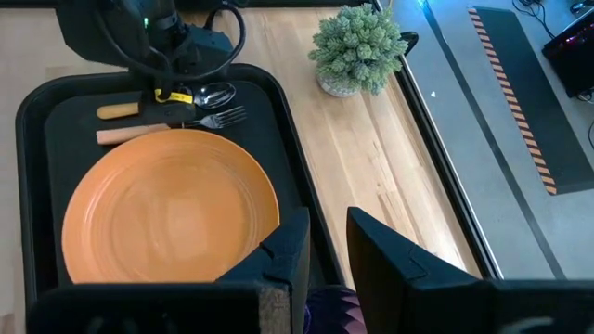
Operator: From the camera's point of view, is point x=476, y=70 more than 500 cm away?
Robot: no
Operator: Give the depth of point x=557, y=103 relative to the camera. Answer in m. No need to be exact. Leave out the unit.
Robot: 2.12
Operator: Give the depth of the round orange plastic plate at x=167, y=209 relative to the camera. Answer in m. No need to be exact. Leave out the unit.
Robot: 0.40
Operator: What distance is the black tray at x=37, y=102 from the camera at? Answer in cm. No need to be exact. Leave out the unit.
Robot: 39
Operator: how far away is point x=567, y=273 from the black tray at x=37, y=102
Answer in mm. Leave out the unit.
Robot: 2299
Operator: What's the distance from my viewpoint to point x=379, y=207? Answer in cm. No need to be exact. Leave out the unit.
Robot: 50
